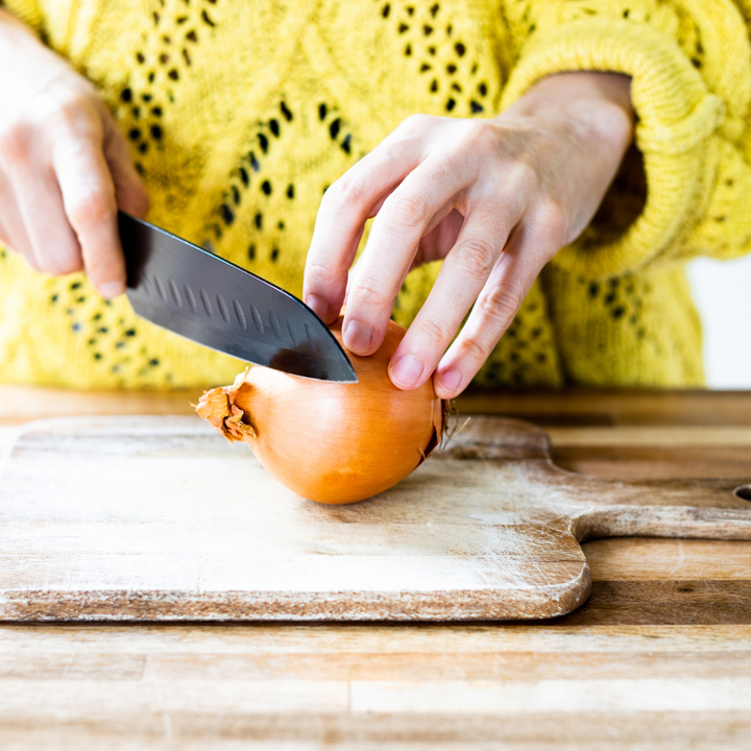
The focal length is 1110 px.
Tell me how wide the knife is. Just about 0.038 metres.
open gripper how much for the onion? roughly 0.078 metres
